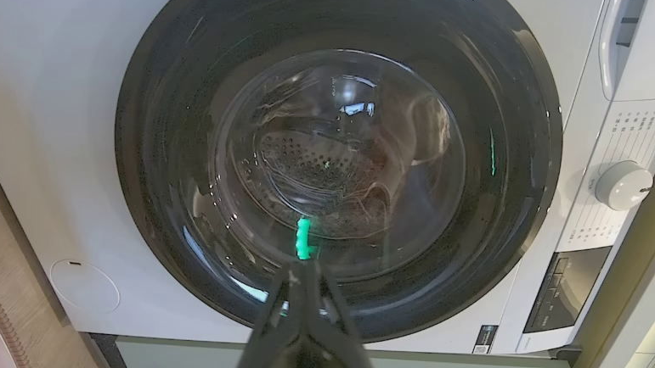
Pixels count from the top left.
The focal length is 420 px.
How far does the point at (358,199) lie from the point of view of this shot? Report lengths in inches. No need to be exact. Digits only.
20
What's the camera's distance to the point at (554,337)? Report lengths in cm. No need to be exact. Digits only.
59
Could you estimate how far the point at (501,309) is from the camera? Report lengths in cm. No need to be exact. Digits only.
56
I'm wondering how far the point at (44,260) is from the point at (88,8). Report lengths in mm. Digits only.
393
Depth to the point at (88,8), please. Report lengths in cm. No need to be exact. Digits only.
42
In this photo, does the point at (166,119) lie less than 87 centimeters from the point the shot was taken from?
yes
